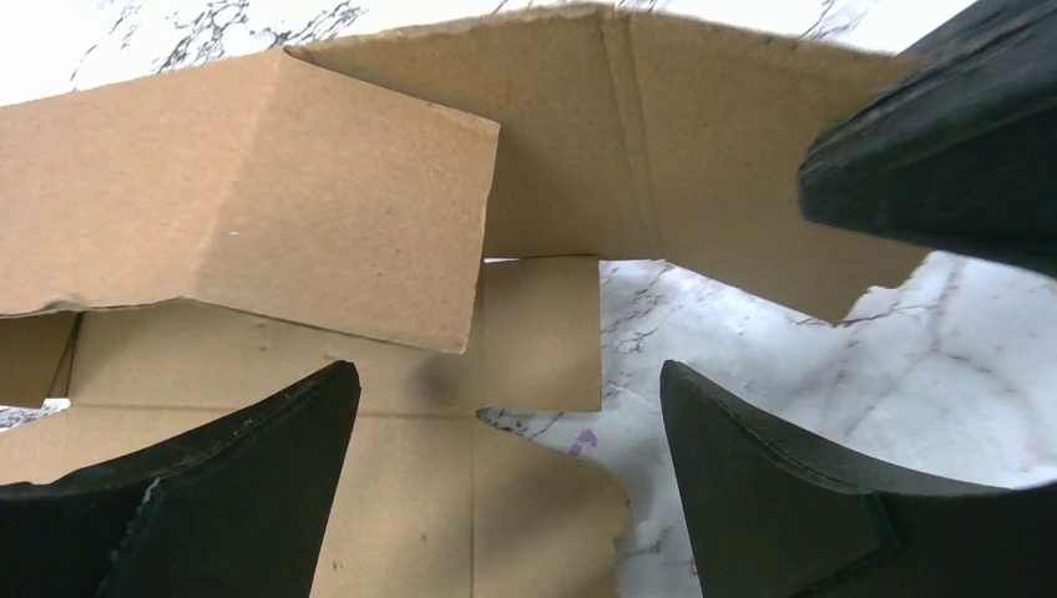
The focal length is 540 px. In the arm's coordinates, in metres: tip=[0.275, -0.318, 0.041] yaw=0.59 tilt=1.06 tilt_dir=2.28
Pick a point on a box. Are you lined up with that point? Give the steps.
Box: pixel (312, 212)
Going straight down, the gripper lands at: (507, 373)
Error right in the image ≈ -0.011 m
Error up in the image ≈ 0.021 m
Image right, in the arm's axes = (cos(yaw), sin(yaw)) = (cos(0.59), sin(0.59)) = (0.831, 0.556)
Image up, in the arm's axes = (-sin(yaw), cos(yaw)) = (-0.556, 0.831)
Move = error right · image right + error up · image up = -0.011 · (0.831, 0.556) + 0.021 · (-0.556, 0.831) = (-0.021, 0.011) m
Target = tip + move = (0.275, -0.318) + (-0.021, 0.011) = (0.254, -0.307) m
Distance to move = √((-0.021)² + 0.011²) = 0.024 m
Lined up (within 0.02 m)? 0.024 ≥ 0.02, so no
